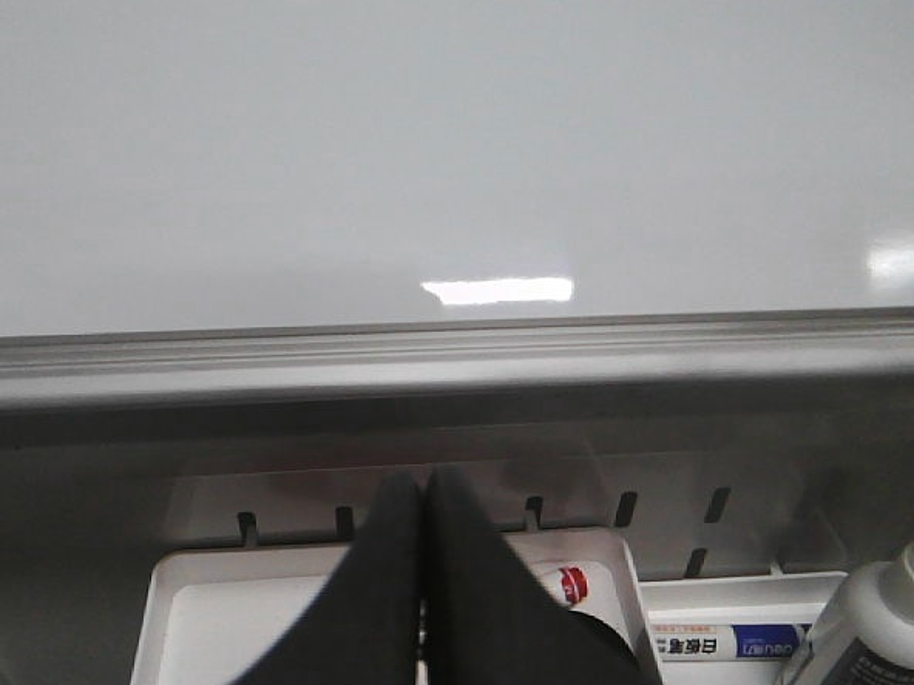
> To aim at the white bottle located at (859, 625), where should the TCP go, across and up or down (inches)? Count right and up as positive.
(6.2, -5.1)
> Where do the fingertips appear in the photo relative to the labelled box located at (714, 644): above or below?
above
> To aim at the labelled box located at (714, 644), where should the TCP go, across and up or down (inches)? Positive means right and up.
(5.2, -7.3)
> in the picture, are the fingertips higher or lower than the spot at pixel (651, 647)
higher
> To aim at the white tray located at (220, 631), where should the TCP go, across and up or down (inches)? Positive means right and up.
(-3.2, -6.1)
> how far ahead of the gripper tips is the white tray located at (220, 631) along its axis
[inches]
5.8
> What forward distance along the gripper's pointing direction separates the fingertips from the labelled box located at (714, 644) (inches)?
6.7
